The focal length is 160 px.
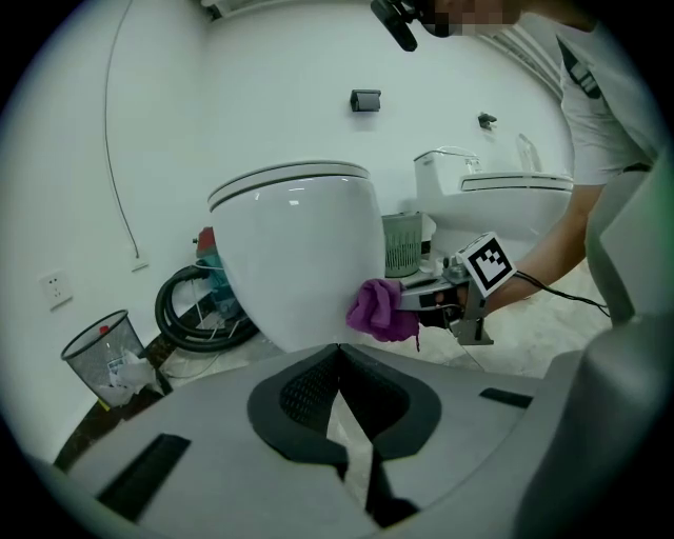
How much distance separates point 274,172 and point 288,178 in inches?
0.76

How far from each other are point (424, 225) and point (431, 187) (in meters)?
0.372

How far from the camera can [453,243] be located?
0.702 metres

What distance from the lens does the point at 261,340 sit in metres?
0.516

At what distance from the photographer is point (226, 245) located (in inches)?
8.77

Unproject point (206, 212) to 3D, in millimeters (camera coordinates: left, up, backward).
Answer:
(830, 356, -826)

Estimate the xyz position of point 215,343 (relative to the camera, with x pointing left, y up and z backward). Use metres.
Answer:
(0.416, -0.262, -0.440)

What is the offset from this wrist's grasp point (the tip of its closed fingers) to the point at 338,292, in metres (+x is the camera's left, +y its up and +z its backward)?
(0.005, 0.016, -0.131)

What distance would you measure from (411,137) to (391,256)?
87.4 centimetres

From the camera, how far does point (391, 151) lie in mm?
882

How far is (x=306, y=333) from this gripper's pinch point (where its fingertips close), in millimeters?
164

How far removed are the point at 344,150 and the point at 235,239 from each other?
0.974m

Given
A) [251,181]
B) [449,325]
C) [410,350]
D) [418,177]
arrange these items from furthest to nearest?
[418,177] > [410,350] > [449,325] > [251,181]

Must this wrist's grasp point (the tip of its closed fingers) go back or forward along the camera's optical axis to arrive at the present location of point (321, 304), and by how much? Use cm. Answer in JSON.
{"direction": "forward", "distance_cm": 12.9}

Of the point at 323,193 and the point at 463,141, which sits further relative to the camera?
the point at 463,141

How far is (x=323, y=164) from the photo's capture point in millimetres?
191

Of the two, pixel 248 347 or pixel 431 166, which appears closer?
pixel 248 347

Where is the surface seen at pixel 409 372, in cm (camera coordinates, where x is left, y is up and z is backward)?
(-3.6, -5.2, -6.7)

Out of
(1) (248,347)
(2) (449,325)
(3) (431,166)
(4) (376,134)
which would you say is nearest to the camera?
(2) (449,325)

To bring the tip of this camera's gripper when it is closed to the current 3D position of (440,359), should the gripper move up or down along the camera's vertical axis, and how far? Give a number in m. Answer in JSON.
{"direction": "down", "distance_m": 0.182}

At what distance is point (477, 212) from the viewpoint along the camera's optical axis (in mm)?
484

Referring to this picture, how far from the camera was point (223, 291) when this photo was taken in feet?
2.029

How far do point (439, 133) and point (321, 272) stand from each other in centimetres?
141.6

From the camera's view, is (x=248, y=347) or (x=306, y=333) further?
(x=248, y=347)

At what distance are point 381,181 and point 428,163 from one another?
0.338 m

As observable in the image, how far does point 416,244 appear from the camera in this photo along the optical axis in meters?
0.774

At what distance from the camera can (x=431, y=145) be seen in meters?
0.877
